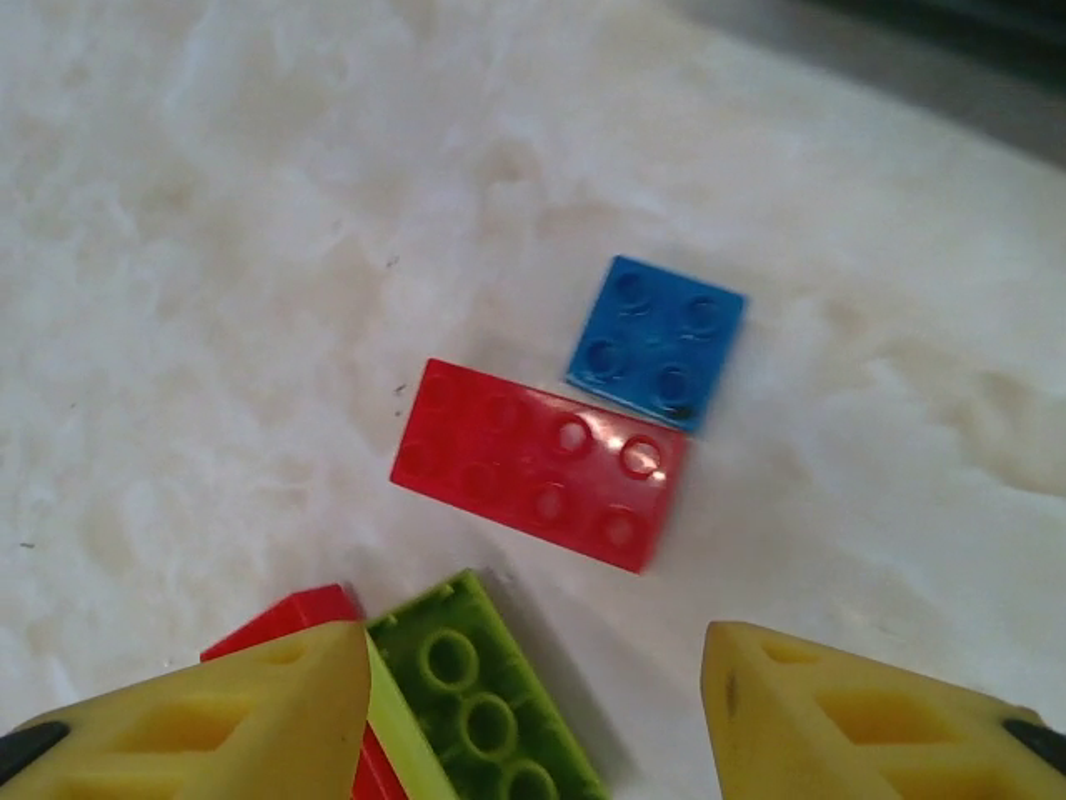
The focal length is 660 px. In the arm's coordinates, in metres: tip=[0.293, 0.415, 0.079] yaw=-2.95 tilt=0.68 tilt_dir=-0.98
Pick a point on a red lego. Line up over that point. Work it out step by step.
Red lego: at (563, 470)
Going straight down, the gripper lands at: (619, 599)
Gap right in the picture: about -0.008 m
Gap up in the picture: about 0.030 m
Picture right, in the arm's axes = (cos(yaw), sin(yaw)) = (cos(-2.95), sin(-2.95)) = (-0.982, -0.190)
Picture up, in the arm's axes = (-sin(yaw), cos(yaw)) = (0.190, -0.982)
Move = gap right * picture right + gap up * picture up = -0.008 * (-0.982, -0.190) + 0.030 * (0.190, -0.982) = (0.014, -0.028) m
Target = tip + move = (0.293, 0.415) + (0.014, -0.028) = (0.307, 0.387) m
Distance to move = sqrt(0.014^2 + (-0.028)^2) = 0.031 m
Lined up before the move (within 0.02 m)? 0.031 >= 0.02, so no
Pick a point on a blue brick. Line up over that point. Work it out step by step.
Blue brick: at (660, 329)
Going straight down, the gripper lands at: (619, 599)
Gap right in the picture: about 0.014 m
Gap up in the picture: about 0.060 m
Picture right, in the arm's axes = (cos(yaw), sin(yaw)) = (cos(-2.95), sin(-2.95)) = (-0.982, -0.190)
Picture up, in the arm's axes = (-sin(yaw), cos(yaw)) = (0.190, -0.982)
Move = gap right * picture right + gap up * picture up = 0.014 * (-0.982, -0.190) + 0.060 * (0.190, -0.982) = (-0.002, -0.062) m
Target = tip + move = (0.293, 0.415) + (-0.002, -0.062) = (0.291, 0.353) m
Distance to move = sqrt((-0.002)^2 + (-0.062)^2) = 0.062 m
Lined up before the move (within 0.02 m)? 0.062 >= 0.02, so no
